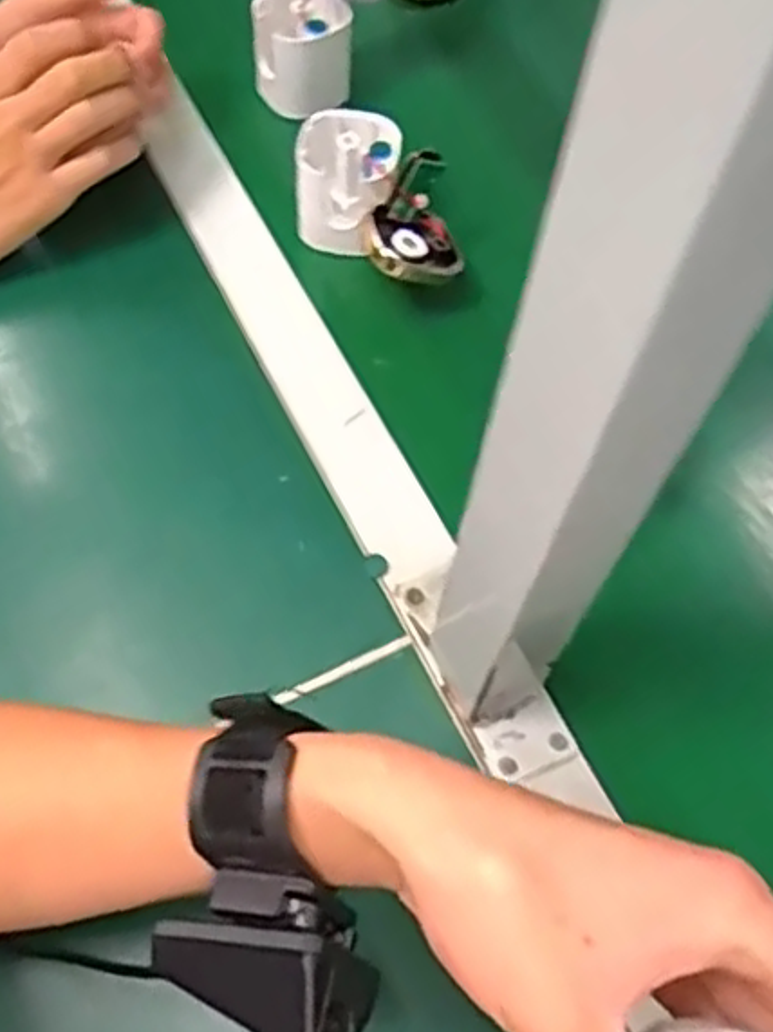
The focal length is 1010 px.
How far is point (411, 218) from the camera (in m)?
0.524
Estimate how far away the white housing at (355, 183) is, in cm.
58.7
